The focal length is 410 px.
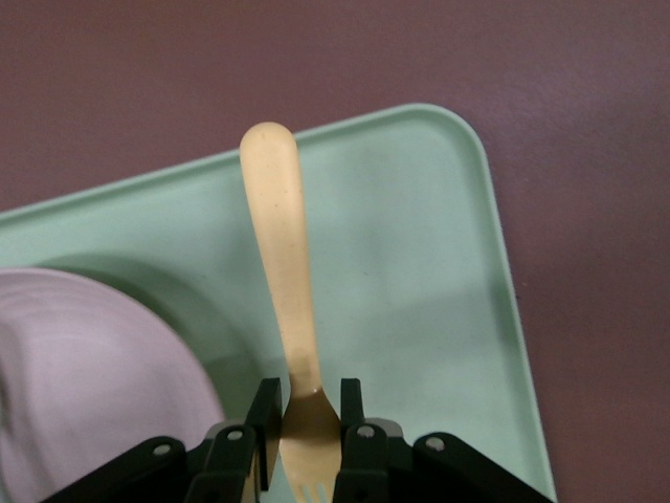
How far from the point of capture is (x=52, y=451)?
8.91 inches

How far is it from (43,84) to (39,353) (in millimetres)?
145

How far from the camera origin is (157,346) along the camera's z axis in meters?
0.217

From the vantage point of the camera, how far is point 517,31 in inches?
7.91

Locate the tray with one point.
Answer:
(419, 272)

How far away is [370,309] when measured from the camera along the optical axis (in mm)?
215

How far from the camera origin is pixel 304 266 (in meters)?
0.132

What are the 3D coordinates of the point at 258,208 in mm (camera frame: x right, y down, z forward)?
(-23, -13, 119)

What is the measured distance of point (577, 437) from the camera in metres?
0.224

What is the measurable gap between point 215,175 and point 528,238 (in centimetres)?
16.7

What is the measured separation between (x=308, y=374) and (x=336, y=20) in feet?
0.560

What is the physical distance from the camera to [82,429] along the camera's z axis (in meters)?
0.225

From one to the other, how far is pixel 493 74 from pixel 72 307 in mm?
252

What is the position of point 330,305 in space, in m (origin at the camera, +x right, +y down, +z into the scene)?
(-0.004, 0.028, 0.215)

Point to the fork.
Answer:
(286, 283)

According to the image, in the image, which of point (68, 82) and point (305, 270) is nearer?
point (305, 270)

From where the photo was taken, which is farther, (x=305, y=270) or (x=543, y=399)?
(x=543, y=399)

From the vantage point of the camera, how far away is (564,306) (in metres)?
0.216

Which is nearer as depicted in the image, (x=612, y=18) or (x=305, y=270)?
(x=305, y=270)
